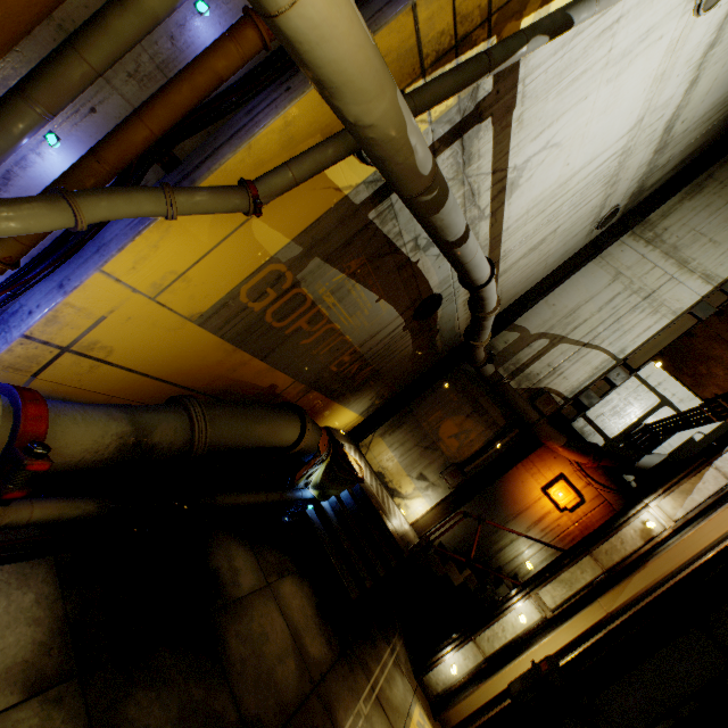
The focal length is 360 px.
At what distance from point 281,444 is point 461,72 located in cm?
575

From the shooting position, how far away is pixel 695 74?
25.0 ft

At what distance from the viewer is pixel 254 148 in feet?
12.0

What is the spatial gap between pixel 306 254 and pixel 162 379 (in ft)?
9.20

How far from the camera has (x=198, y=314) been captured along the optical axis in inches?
190

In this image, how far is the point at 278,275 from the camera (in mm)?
5133

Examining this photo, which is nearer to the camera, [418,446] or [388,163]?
[388,163]

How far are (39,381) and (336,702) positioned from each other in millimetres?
5899

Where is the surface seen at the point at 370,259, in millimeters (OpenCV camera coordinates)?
(104, -1729, 6047)

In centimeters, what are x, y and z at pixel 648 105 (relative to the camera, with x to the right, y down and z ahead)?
(585, -531, 747)

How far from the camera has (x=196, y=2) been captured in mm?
2982

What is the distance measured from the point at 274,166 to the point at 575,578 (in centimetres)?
905

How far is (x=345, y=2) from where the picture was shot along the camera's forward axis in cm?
216

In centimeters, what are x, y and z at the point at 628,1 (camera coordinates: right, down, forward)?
(367, -502, 505)

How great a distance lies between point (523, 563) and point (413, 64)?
11183mm

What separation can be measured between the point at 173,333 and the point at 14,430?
2.01 meters

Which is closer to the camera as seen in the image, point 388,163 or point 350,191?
point 388,163

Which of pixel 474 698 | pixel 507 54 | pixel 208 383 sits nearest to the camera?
pixel 507 54

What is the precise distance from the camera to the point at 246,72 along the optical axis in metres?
3.53

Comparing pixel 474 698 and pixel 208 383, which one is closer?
pixel 208 383

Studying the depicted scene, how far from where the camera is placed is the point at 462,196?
618 centimetres

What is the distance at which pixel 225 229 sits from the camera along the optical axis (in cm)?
414

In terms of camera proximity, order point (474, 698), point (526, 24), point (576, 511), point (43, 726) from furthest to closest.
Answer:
1. point (576, 511)
2. point (474, 698)
3. point (526, 24)
4. point (43, 726)
